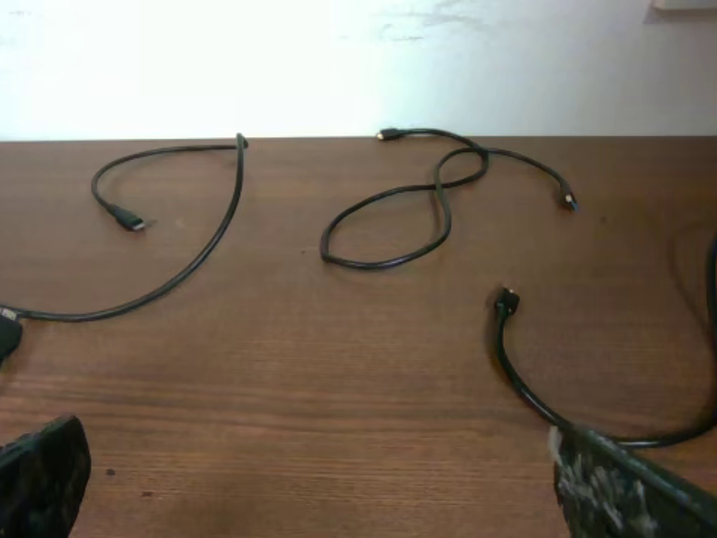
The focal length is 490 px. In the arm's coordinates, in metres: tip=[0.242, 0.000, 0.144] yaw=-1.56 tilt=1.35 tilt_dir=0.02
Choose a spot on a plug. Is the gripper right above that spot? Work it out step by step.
Plug: pixel (3, 331)
Where the gripper would land: below the image
Error right in the image ~ -0.228 m
Error up in the image ~ 0.180 m
Image right, in the arm's axes = (cos(yaw), sin(yaw)) = (cos(-1.56), sin(-1.56)) = (0.011, -1.000)
Image up, in the arm's axes = (-sin(yaw), cos(yaw)) = (1.000, 0.011)
Move = error right * image right + error up * image up = -0.228 * (0.011, -1.000) + 0.180 * (1.000, 0.011) = (0.177, 0.230) m
New position = tip + move = (0.242, 0.000) + (0.177, 0.230) = (0.419, 0.230) m
Distance to move = sqrt(0.177**2 + 0.230**2) = 0.290 m
Lined up (within 0.02 m)? 0.290 >= 0.02, so no
